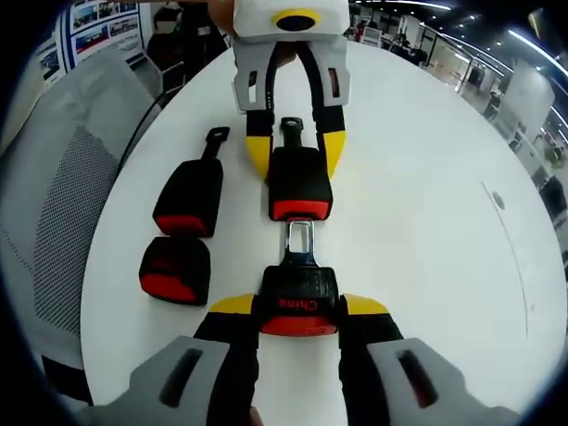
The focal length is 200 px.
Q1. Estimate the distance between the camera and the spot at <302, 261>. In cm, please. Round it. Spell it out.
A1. fourteen centimetres

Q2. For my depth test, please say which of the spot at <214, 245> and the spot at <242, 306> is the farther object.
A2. the spot at <214, 245>

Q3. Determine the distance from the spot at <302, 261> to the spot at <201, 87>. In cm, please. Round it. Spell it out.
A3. forty-three centimetres

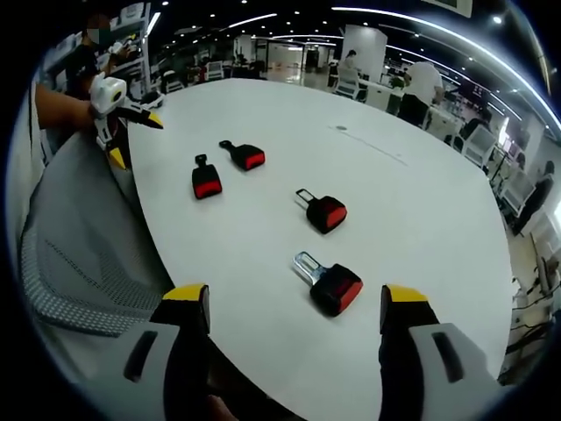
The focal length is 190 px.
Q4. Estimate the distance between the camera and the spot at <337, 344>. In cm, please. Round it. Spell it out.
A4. seventeen centimetres

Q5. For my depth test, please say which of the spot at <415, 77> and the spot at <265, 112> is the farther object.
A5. the spot at <415, 77>

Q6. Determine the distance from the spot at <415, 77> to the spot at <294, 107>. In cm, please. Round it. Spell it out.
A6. four hundred nineteen centimetres

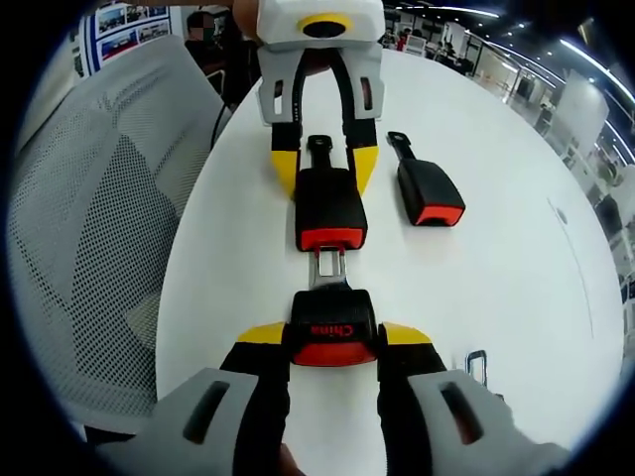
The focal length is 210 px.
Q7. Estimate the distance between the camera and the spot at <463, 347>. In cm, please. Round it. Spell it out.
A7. twelve centimetres

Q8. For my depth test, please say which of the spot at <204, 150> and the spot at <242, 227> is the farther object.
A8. the spot at <204, 150>

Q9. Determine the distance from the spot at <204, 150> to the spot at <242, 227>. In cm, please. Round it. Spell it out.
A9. seventeen centimetres

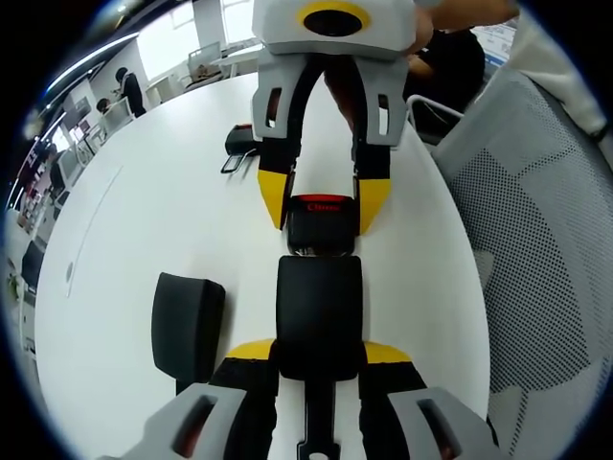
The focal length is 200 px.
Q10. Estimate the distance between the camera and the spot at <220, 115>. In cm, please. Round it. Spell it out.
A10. twenty-nine centimetres

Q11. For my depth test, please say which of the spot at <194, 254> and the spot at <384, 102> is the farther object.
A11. the spot at <194, 254>

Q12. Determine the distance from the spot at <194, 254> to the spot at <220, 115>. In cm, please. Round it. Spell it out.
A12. twenty-nine centimetres

